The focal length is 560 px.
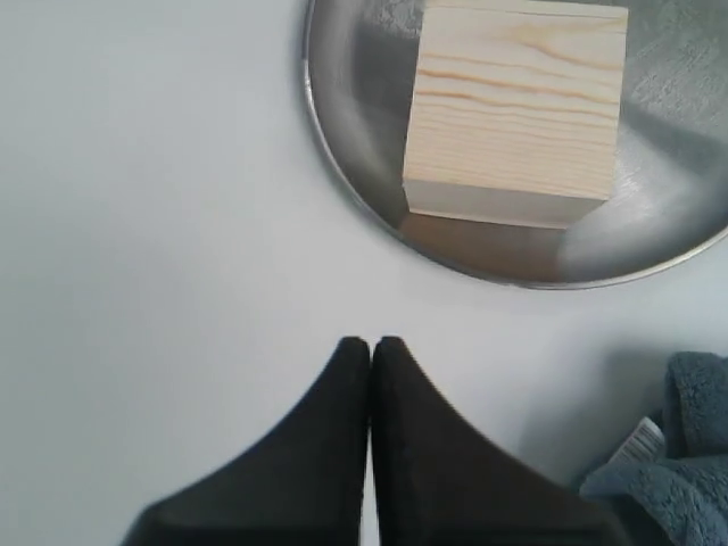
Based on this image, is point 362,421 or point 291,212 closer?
point 362,421

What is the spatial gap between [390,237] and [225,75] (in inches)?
5.25

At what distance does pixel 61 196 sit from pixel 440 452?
0.32 metres

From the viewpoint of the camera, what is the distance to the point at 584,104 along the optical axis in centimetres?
21.9

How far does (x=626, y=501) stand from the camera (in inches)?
8.36

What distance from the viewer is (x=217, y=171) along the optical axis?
317 mm

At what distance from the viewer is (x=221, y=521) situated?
0.05m

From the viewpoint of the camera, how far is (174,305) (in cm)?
31.1

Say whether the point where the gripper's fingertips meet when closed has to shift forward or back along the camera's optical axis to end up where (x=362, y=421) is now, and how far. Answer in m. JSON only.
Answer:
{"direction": "back", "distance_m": 0.033}

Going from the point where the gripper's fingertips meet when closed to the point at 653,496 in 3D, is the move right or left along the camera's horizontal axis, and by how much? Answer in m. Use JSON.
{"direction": "right", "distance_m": 0.101}

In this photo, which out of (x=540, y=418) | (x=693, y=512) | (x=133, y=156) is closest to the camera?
(x=693, y=512)

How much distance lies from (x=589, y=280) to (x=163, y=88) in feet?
0.84

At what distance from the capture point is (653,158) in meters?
0.29

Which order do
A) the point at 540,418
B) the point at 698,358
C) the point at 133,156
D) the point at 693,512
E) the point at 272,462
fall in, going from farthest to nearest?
the point at 133,156 → the point at 540,418 → the point at 698,358 → the point at 693,512 → the point at 272,462

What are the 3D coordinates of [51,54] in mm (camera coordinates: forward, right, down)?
(337, -185, -117)

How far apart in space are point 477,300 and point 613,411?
0.275 ft

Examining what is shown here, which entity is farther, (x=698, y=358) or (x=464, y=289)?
(x=464, y=289)

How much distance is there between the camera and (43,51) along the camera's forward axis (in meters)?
0.34

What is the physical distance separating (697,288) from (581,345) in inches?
2.47

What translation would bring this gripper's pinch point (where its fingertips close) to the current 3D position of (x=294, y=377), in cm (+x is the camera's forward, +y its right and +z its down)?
(17.9, -3.8, 3.4)

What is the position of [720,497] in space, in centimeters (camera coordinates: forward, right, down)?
(19.4, 12.3, 8.5)

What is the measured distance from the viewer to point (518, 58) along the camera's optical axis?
223mm

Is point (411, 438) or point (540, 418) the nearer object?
point (411, 438)

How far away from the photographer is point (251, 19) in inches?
12.78

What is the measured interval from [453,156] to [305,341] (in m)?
0.13

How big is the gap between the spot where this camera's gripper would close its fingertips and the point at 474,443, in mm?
47

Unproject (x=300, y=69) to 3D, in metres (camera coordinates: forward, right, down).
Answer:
(0.312, -0.034, -0.100)
